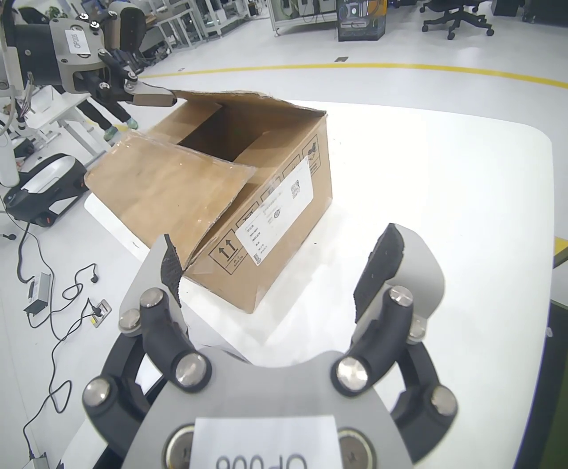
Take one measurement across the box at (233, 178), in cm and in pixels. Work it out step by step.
Real size ~ 30.4 cm
Edge pixels: (158, 123), (309, 233)
Size in the image = sqrt((309 - 158)**2 + (233 - 123)**2) = 187 px
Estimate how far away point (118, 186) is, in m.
0.274
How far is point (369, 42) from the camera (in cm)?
213.0
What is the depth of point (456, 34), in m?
1.812
